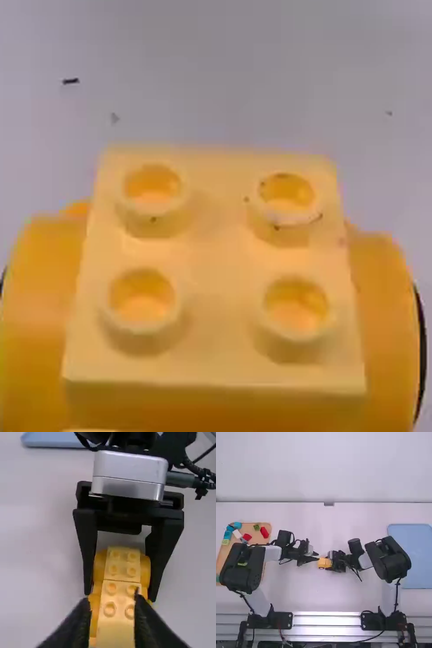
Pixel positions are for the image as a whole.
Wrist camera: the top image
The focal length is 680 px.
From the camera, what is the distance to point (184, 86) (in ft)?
0.537

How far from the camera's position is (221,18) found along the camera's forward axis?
0.181 meters

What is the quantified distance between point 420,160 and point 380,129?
0.012 metres

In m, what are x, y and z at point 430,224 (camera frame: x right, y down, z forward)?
(0.045, 0.002, 0.143)

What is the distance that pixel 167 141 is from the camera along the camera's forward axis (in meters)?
0.151

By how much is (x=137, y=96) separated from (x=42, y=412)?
93 millimetres

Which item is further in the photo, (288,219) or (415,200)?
(415,200)

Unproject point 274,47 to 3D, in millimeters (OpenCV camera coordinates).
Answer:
(15, -43, 175)

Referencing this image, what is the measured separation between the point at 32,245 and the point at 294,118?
8.5 centimetres

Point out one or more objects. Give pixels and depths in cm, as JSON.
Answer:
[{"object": "car", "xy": [217, 359], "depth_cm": 7.2}]

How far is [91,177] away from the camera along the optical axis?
14.3cm

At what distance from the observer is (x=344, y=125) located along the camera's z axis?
0.159m

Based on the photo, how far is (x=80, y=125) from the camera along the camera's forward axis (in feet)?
0.500

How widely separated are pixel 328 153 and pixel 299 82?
24 mm

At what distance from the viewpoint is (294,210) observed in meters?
0.088

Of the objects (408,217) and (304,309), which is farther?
(408,217)

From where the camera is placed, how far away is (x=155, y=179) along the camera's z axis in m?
0.088

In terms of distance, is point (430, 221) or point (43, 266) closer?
point (43, 266)
